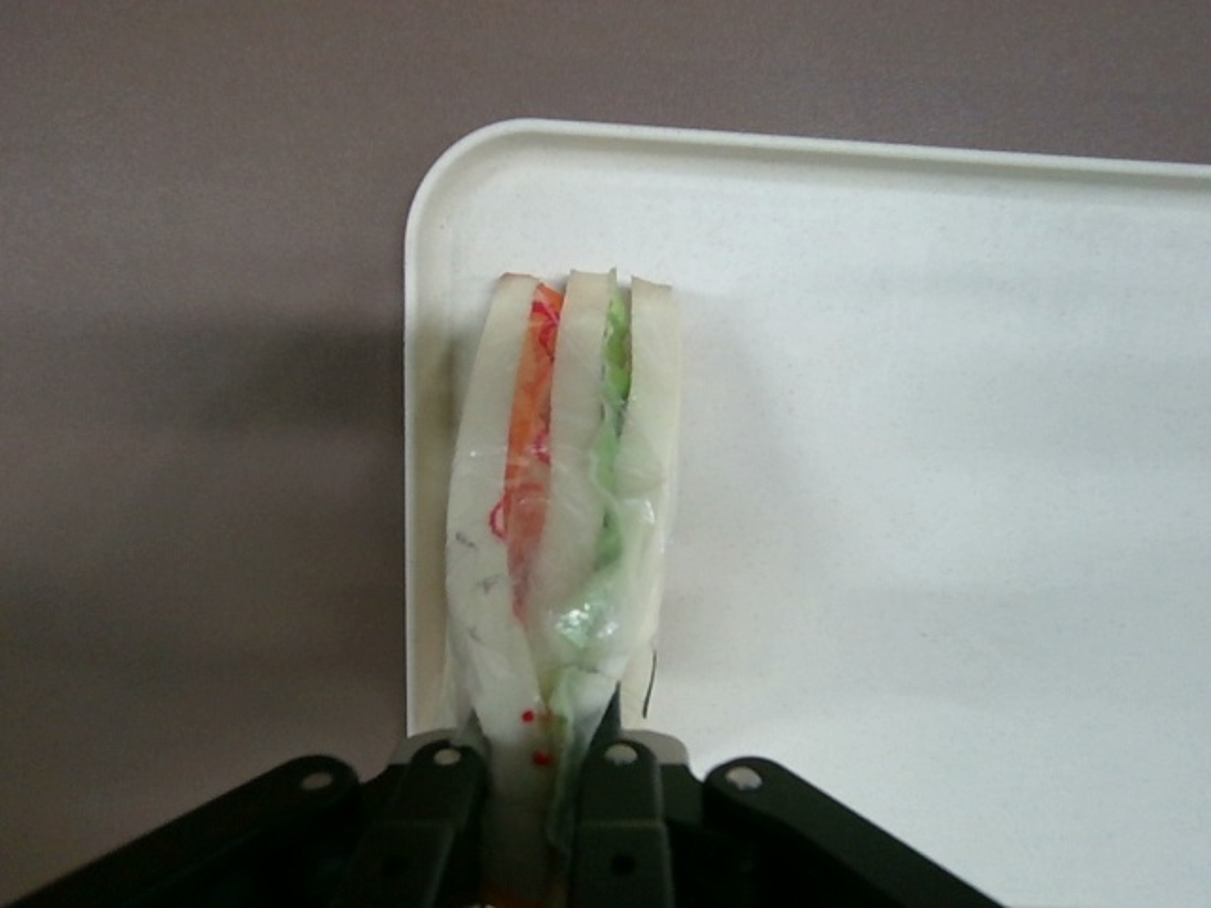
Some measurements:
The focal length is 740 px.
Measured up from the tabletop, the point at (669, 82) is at 0 in.
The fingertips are 3 in off the tabletop.
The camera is 9 in above the tabletop.
